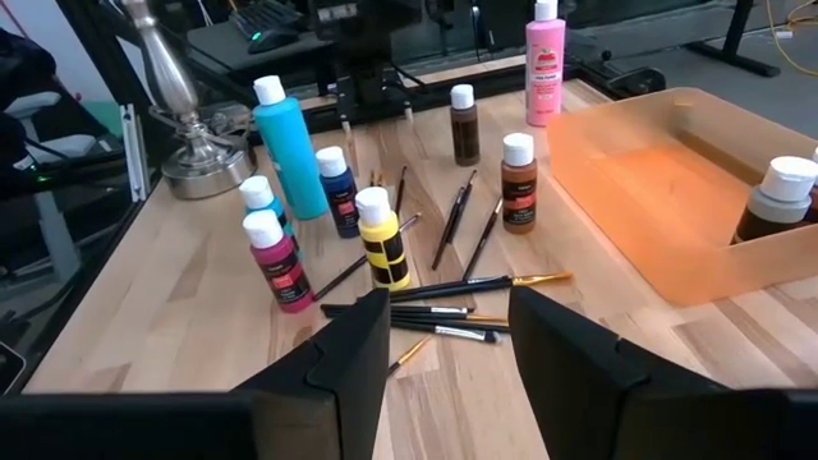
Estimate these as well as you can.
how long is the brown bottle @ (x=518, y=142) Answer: 0.101 metres
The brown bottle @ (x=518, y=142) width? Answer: 0.031 metres
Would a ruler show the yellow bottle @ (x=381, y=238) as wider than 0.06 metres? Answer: No
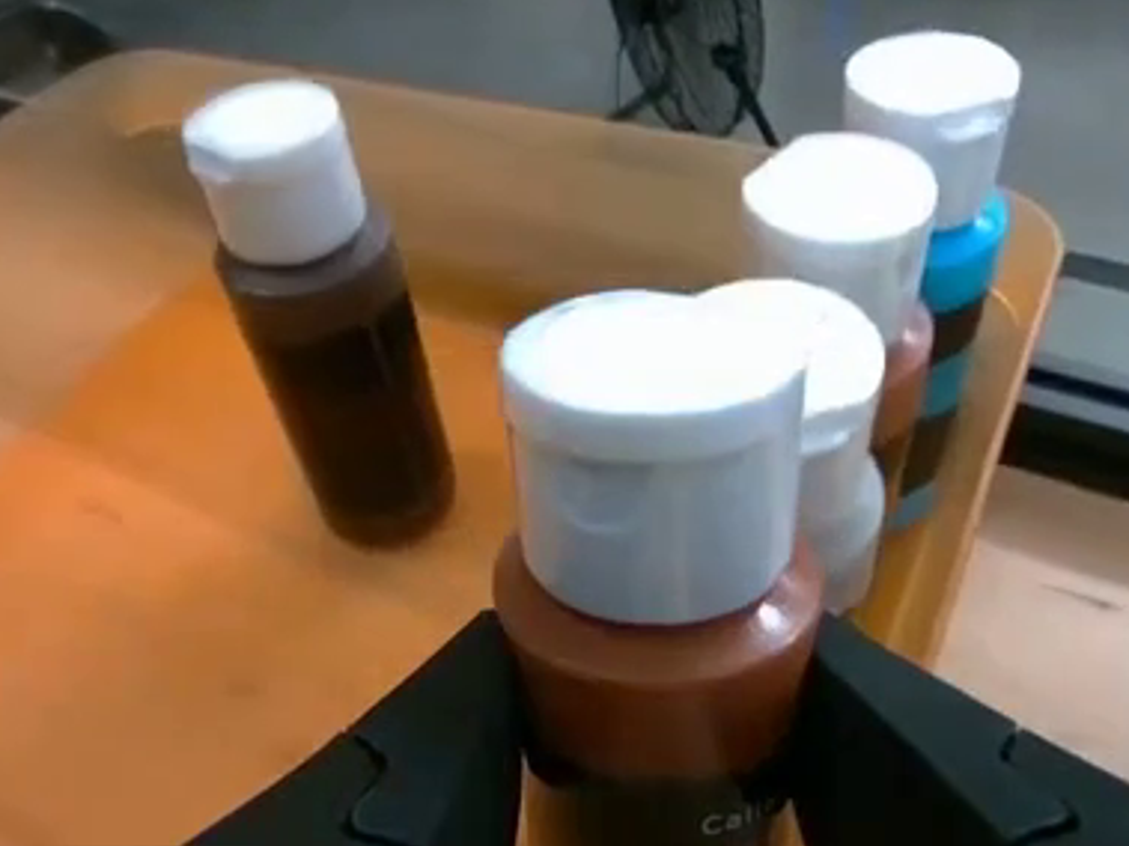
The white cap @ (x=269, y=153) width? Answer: 0.026 metres
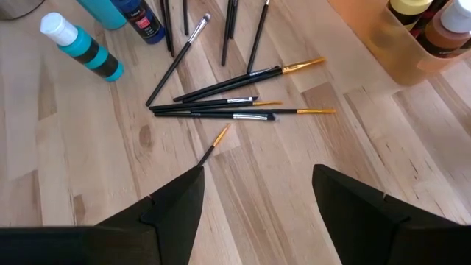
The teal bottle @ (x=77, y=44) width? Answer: 0.032 metres
